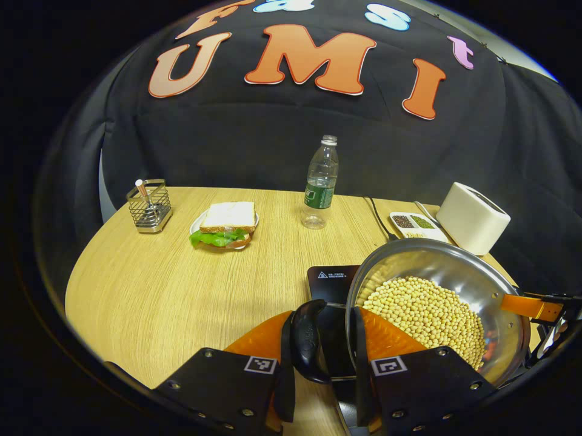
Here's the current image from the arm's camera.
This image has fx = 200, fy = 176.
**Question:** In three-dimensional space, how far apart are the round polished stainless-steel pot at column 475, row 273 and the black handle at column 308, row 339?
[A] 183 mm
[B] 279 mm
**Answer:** [B]

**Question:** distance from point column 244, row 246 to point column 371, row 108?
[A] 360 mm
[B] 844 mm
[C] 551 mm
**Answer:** [C]

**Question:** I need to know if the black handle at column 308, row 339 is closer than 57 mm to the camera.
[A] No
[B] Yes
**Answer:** [A]

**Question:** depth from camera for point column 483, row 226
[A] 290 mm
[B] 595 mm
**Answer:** [A]

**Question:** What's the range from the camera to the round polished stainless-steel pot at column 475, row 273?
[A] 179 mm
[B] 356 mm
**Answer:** [A]

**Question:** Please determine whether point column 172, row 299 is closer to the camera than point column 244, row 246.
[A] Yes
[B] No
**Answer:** [A]

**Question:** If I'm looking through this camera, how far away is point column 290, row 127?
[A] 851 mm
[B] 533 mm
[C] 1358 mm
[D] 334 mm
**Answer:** [B]

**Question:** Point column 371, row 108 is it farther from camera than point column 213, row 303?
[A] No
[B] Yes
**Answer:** [B]

